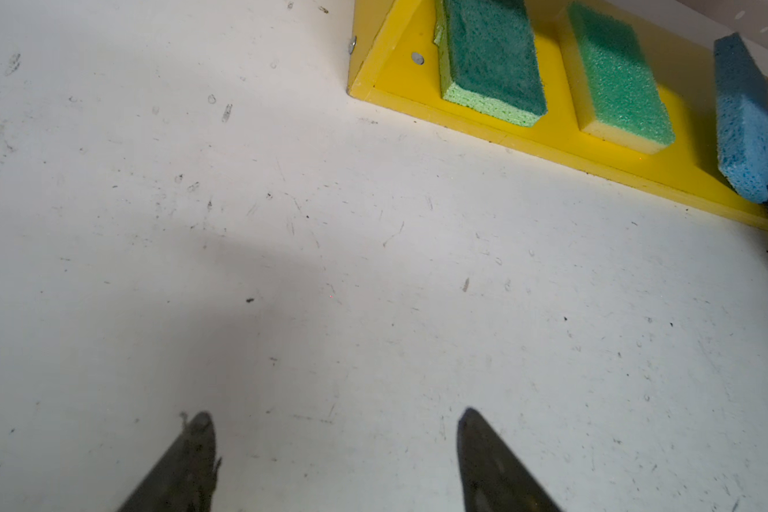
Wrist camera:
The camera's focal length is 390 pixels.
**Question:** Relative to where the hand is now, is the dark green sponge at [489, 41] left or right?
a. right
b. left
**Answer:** a. right

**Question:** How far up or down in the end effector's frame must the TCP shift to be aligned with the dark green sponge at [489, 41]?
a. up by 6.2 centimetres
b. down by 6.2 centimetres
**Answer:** a. up by 6.2 centimetres

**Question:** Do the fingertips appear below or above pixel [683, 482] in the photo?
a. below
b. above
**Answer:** b. above

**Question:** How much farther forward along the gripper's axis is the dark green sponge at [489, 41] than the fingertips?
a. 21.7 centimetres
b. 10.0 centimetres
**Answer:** a. 21.7 centimetres

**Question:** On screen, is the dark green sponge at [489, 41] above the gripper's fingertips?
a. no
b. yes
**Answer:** b. yes

